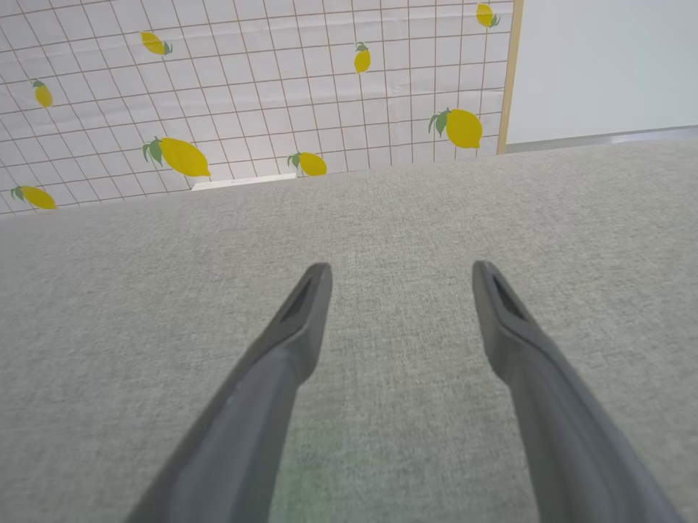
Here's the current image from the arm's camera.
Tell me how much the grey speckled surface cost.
The photo can't show how much the grey speckled surface cost.
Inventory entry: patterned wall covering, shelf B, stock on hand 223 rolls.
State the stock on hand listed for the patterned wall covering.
The stock on hand is listed as 223 rolls.
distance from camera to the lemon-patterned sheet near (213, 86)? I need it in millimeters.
683mm
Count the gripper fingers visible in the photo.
There are two gripper fingers visible.
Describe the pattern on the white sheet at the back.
It has a grid of thin brownish lines with yellow lemons and green leaves printed on it.
